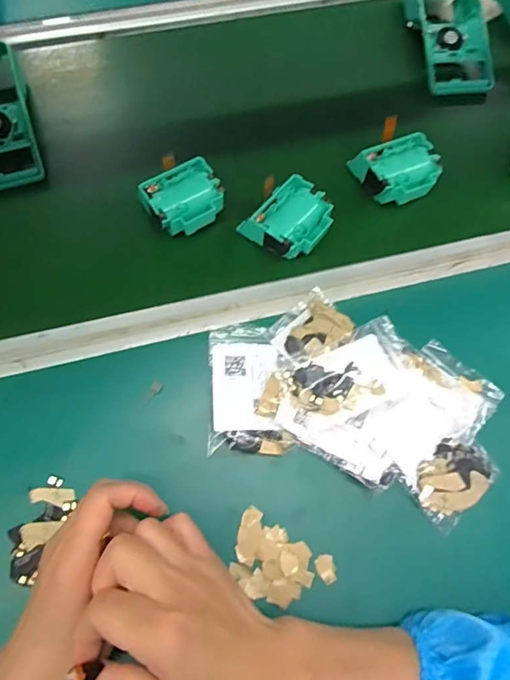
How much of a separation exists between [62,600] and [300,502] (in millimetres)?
191

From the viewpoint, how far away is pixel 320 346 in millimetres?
434

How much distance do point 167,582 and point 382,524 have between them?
19.8 centimetres

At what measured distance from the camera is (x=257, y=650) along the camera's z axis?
10.89 inches

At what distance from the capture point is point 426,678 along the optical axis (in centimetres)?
31.2

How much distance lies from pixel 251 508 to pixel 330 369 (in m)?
0.135

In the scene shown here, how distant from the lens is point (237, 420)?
0.412 meters

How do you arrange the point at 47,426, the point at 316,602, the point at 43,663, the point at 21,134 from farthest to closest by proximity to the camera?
the point at 21,134 → the point at 47,426 → the point at 316,602 → the point at 43,663

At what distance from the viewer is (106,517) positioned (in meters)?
0.308

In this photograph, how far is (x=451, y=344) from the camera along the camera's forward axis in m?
0.462

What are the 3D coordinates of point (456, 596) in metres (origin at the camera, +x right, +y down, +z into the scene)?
(0.157, 0.200, 0.386)

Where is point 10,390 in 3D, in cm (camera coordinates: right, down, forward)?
(-22.5, 4.5, 42.6)

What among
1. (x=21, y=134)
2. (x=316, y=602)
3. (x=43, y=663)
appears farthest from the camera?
(x=21, y=134)

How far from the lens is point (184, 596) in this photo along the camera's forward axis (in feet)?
0.904

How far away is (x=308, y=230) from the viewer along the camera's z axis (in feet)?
1.494

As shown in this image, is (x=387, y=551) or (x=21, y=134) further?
(x=21, y=134)

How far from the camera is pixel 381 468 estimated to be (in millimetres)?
398

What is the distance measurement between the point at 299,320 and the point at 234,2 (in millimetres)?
480

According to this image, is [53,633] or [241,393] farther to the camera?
[241,393]

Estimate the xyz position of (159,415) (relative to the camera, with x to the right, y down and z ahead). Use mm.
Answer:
(-84, 65, 412)

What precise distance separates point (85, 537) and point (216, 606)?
0.298ft

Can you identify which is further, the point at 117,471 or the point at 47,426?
the point at 47,426

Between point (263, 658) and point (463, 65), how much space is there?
2.198 feet
